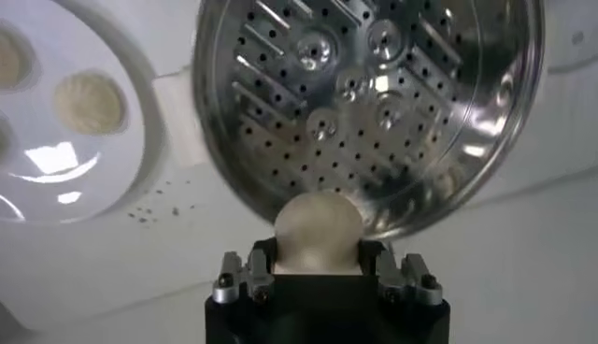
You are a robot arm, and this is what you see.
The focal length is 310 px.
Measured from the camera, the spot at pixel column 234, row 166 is 287 mm away.
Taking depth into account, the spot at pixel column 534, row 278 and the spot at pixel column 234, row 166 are 451 mm apart.
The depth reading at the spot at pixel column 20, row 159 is 435 mm.
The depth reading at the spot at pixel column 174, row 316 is 533 mm.
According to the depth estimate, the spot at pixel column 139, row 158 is 450 mm from the camera.
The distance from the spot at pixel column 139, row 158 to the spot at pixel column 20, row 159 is 165 mm.
